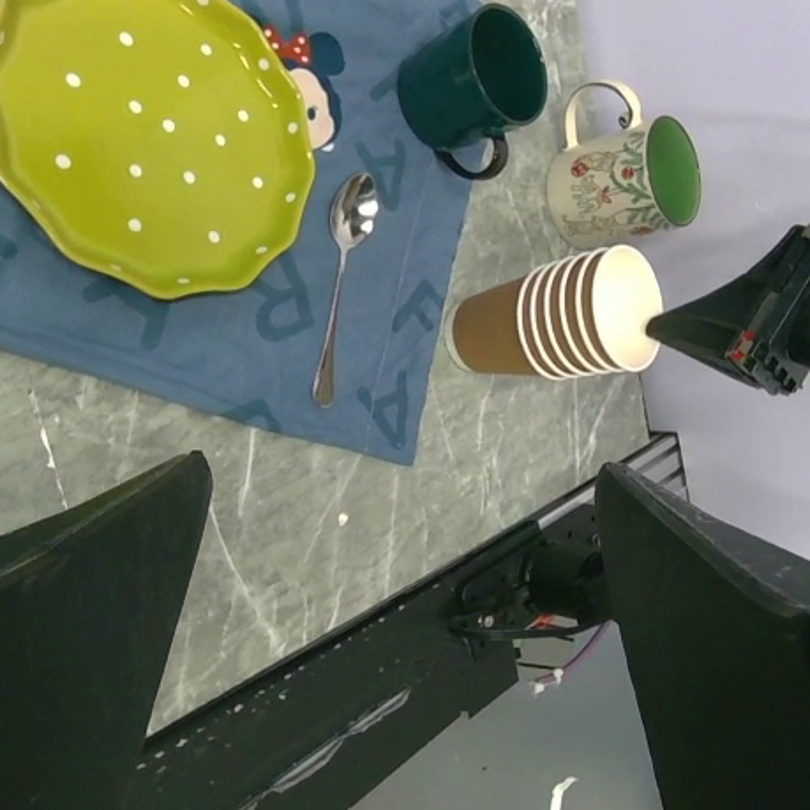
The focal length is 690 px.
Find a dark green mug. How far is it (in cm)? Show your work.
Pixel: (473, 85)
Opposite edges: (420, 140), (540, 50)
Size in pixels = sqrt((540 - 420)**2 + (140 - 50)**2) = 150 px
Physical size ~ 11.6 cm
Depth = focal length * physical size / size in pixels = 690 * 11.6 / 150 = 53.4 cm
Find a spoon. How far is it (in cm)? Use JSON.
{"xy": [355, 205], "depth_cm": 49.3}
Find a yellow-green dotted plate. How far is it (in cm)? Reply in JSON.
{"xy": [143, 117], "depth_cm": 40.1}
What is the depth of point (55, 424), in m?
0.374
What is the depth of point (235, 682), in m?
0.439
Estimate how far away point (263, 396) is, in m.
0.456
